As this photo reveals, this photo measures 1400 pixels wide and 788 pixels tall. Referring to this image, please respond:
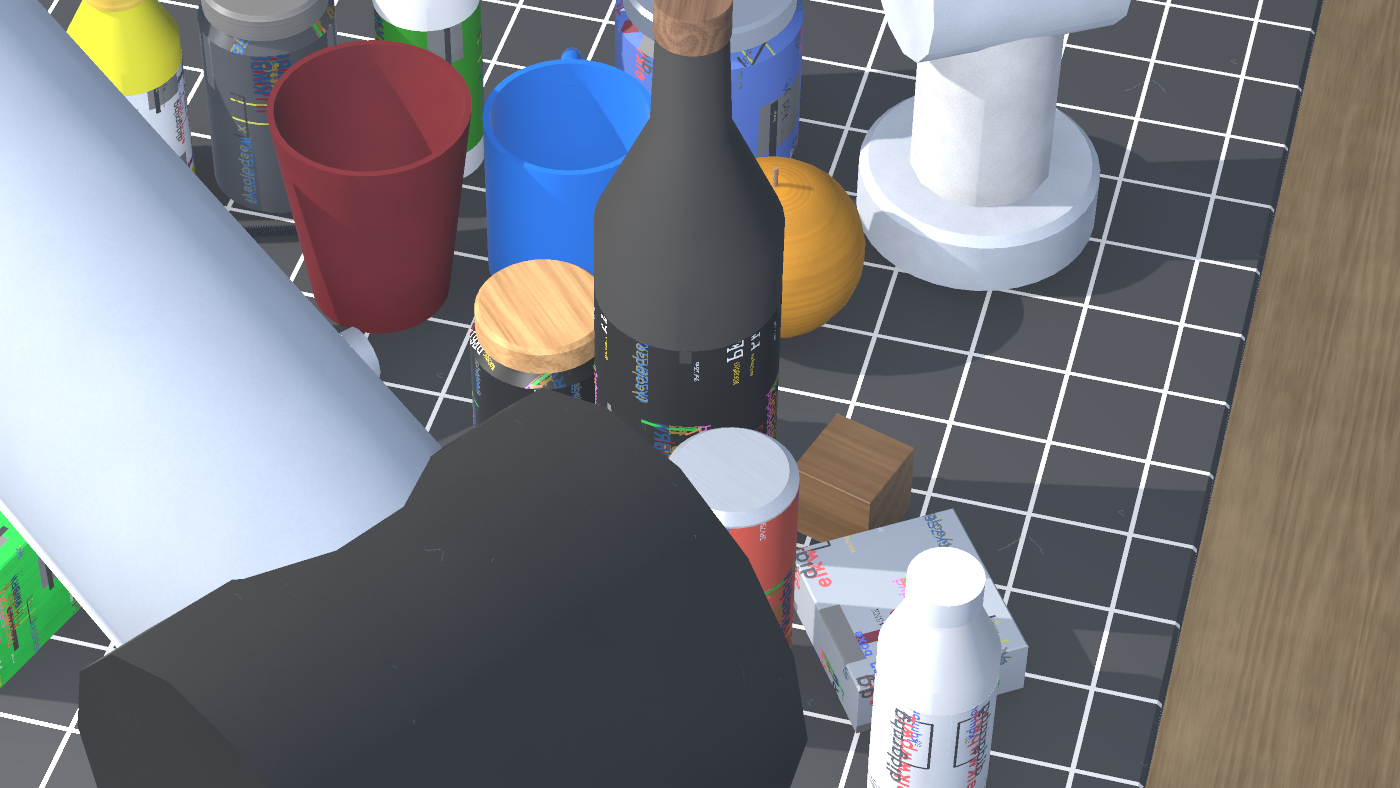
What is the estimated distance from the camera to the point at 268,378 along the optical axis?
0.762 meters

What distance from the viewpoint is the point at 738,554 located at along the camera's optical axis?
0.750 meters

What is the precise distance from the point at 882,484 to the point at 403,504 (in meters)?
0.810

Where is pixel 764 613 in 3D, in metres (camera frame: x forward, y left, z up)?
(0.752, -0.013, -0.045)

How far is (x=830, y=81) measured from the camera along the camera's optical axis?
1.789m

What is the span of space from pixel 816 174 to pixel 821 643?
0.759 feet

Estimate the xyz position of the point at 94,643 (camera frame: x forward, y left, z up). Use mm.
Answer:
(1534, 254, -105)

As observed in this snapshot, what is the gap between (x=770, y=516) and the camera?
141.4 cm

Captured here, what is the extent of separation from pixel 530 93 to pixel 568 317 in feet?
0.558

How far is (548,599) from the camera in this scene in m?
0.733

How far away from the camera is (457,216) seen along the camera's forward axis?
1.645 m

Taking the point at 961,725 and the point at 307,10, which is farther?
the point at 307,10

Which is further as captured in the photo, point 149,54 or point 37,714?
point 149,54

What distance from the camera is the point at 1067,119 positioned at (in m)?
1.719

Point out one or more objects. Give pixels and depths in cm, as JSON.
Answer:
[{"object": "bottle", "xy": [935, 679], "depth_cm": 140.0}]

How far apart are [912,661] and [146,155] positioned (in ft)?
2.155

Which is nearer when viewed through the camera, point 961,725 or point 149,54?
point 961,725

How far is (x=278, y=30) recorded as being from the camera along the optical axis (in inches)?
64.37
